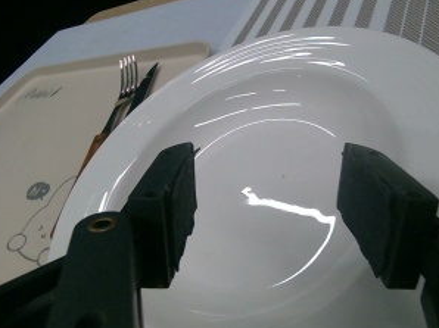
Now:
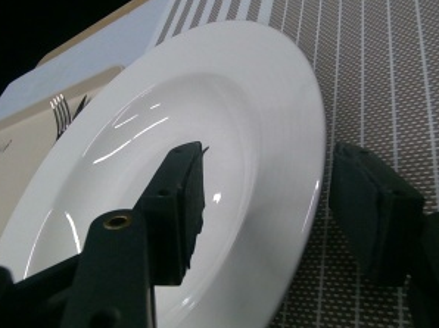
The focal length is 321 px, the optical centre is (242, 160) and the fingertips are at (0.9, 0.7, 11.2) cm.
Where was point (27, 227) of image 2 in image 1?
[104, 178]
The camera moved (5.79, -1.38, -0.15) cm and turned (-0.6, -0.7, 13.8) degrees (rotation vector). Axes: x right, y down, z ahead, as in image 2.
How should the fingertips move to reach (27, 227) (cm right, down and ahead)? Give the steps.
In image 1: (104, 178)
Lens distortion: small
With the camera's turn undone = (104, 178) rotated by (0.6, 0.7, -13.8) degrees = (117, 206)
Disparity in x = 117 − 27 = 90 px
Pixels from centre = 117 − 242 = -125 px
Depth = (focal length × move right − pixels from centre × move ahead) / disparity = (321 × 5.79 − (-125) × (-0.15)) / 90 = (1858.59 − 18.75) / 90 = 1839.84 / 90 = 20.4 cm
Right of the camera = (x − centre x) × depth / focal length = (27 − 242) × 20.4 / 321 = -13.7 cm
Down from the camera = (y − centre y) × depth / focal length = (227 − 160) × 20.4 / 321 = 4.3 cm
Offset = (right, down, depth) − fingertips = (-13.7, 4.3, 20.4) − (0.9, 0.7, 11.2) = (-14.6, 3.6, 9.2) cm
Is that point where the fingertips would close? no
